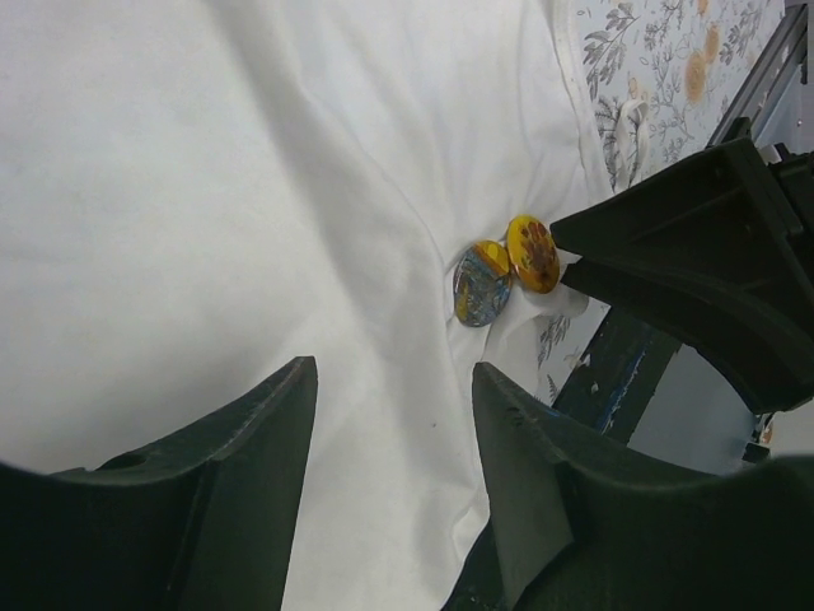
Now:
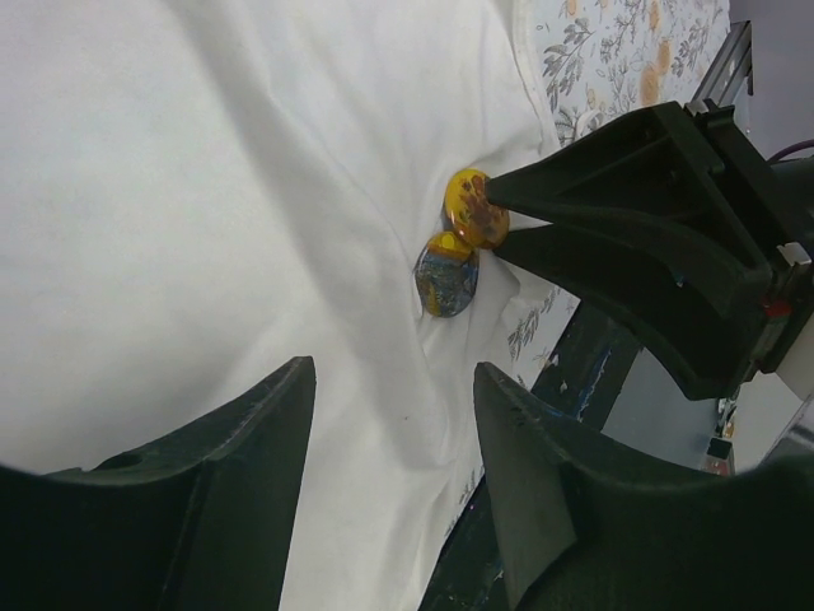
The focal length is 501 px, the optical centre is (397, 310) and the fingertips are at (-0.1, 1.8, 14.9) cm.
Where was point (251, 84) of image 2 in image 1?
[280, 73]
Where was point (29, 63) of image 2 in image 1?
[59, 53]
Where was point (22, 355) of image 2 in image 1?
[46, 349]
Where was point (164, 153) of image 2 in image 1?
[192, 145]
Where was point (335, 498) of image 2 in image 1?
[358, 500]
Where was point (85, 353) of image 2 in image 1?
[110, 347]
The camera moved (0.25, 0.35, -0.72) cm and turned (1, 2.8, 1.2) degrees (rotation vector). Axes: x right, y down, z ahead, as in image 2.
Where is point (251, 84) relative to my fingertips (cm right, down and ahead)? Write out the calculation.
Match in image 1: (280, 73)
Lens distortion: small
Corrected for the turn = (280, 73) rotated by (-1, -2.8, -1.2) degrees = (250, 83)
Parallax in x = 250 - 251 = -1 px, too small to triangulate
Estimated depth ~ 17.3 cm
Right of the camera = (x - centre x) * depth / focal length = (251 - 397) * 17.3 / 501 = -5.0 cm
Down from the camera = (y - centre y) * depth / focal length = (84 - 310) * 17.3 / 501 = -7.8 cm
Offset = (right, down, depth) - fingertips = (-5.0, -7.8, 17.3) - (-0.1, 1.8, 14.9) = (-4.9, -9.6, 2.4) cm
Between the fingers? no
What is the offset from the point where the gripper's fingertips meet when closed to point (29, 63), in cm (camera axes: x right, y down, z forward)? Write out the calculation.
Match in image 1: (59, 53)
Lens distortion: small
Corrected for the turn = (59, 53) rotated by (-1, -2.8, -1.2) degrees = (20, 63)
Parallax in x = 20 - 29 = -9 px, too small to triangulate
Estimated depth ~ 13.2 cm
Right of the camera = (x - centre x) * depth / focal length = (29 - 397) * 13.2 / 501 = -9.7 cm
Down from the camera = (y - centre y) * depth / focal length = (63 - 310) * 13.2 / 501 = -6.5 cm
Offset = (right, down, depth) - fingertips = (-9.7, -6.5, 13.2) - (-0.1, 1.8, 14.9) = (-9.6, -8.3, -1.7) cm
Between the fingers? no
